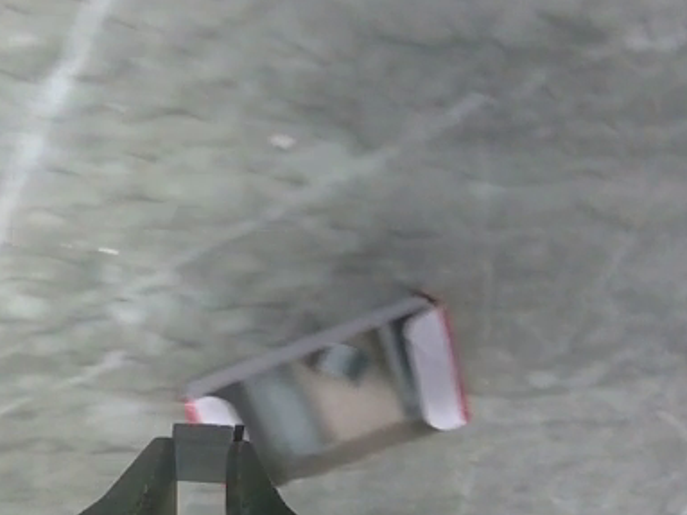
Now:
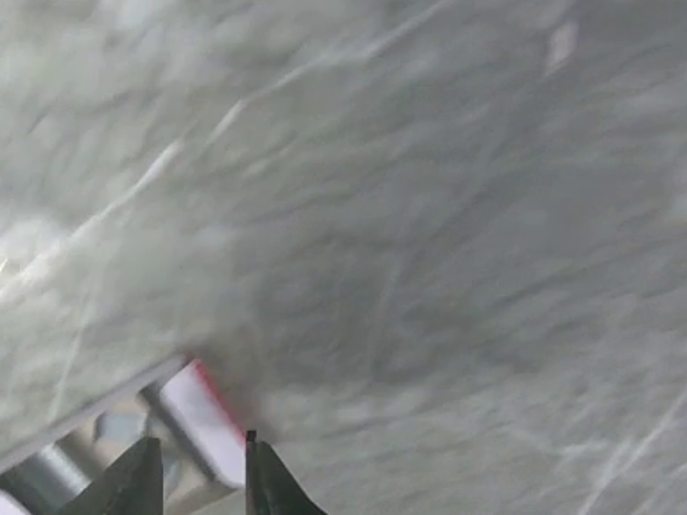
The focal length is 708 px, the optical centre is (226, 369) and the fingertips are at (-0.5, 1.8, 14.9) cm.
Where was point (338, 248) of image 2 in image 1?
[583, 220]
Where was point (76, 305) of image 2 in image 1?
[339, 232]
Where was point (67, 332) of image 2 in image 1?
[322, 257]
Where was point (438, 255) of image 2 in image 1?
[663, 243]
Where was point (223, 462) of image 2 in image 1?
[433, 403]
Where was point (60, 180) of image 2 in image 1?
[368, 108]
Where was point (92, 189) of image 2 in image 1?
[393, 123]
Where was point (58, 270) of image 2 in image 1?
[336, 195]
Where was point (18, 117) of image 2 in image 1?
[354, 41]
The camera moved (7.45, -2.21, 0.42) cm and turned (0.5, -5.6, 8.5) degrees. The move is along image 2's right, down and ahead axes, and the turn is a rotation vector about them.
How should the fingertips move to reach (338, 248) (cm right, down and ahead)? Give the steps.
Match in image 1: (583, 220)
Lens distortion: small
Without the rotation = (583, 220) rotated by (-0.5, 5.6, -8.5) degrees = (646, 159)
Shift in x = 646 - 338 = 308 px
Pixels from centre = 646 - 226 = 420 px
Depth = (focal length * move right - pixels from centre * move ahead) / shift = (708 * 7.45 - 420 * 0.42) / 308 = (5274.6 - 176.4) / 308 = 5098.2 / 308 = 16.6 cm
Right of the camera = (x - centre x) * depth / focal length = (338 - 226) * 16.6 / 708 = 2.6 cm
Down from the camera = (y - centre y) * depth / focal length = (248 - 369) * 16.6 / 708 = -2.8 cm
From the fingertips = (right, down, depth) - fingertips = (2.6, -2.8, 16.6) - (-0.5, 1.8, 14.9) = (3.1, -4.6, 1.7) cm
Between the fingers? no
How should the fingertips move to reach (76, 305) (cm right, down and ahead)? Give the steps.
Match in image 1: (339, 232)
Lens distortion: small
Without the rotation = (339, 232) rotated by (-0.5, 5.6, -8.5) degrees = (389, 215)
Shift in x = 389 - 76 = 313 px
Pixels from centre = 389 - 226 = 163 px
Depth = (focal length * move right - pixels from centre * move ahead) / shift = (708 * 7.45 - 163 * 0.42) / 313 = (5274.6 - 68.46) / 313 = 5206.14 / 313 = 16.6 cm
Right of the camera = (x - centre x) * depth / focal length = (76 - 226) * 16.6 / 708 = -3.5 cm
Down from the camera = (y - centre y) * depth / focal length = (305 - 369) * 16.6 / 708 = -1.5 cm
From the fingertips = (right, down, depth) - fingertips = (-3.5, -1.5, 16.6) - (-0.5, 1.8, 14.9) = (-3.0, -3.3, 1.7) cm
Between the fingers? no
